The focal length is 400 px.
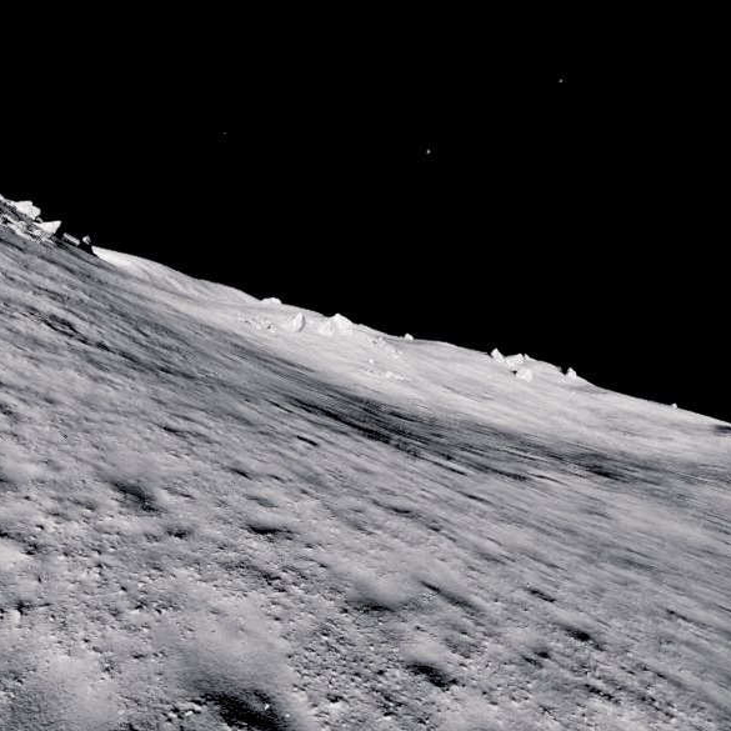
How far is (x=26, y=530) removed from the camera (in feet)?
16.5

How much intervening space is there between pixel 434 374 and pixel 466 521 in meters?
45.2

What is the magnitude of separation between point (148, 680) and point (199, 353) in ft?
60.2

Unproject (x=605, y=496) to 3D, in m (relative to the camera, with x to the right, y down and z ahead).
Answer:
(12.12, 6.64, 20.75)

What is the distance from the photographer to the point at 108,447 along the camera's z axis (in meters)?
7.65

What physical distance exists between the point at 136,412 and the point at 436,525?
7.84m

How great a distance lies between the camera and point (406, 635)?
5666 mm

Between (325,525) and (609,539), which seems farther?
(609,539)

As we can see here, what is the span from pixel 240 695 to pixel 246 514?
3.41 metres

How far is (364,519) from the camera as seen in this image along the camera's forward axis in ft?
28.7

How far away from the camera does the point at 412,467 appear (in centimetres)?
1409

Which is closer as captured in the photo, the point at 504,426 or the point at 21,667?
the point at 21,667

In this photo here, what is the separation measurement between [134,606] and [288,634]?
1.79 metres

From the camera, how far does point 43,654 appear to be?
369 cm

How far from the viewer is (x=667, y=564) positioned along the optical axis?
1303cm

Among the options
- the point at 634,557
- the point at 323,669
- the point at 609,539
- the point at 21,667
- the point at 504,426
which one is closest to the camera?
the point at 21,667

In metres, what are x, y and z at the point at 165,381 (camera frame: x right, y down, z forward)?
(-6.69, 0.54, 13.23)

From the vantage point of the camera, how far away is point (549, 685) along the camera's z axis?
5695mm

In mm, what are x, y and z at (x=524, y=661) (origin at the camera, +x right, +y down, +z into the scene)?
(2297, 4301, 6008)

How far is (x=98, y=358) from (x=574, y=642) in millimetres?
14561

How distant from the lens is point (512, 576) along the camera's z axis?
8553mm

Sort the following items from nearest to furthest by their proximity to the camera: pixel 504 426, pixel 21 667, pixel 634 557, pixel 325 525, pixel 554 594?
1. pixel 21 667
2. pixel 325 525
3. pixel 554 594
4. pixel 634 557
5. pixel 504 426
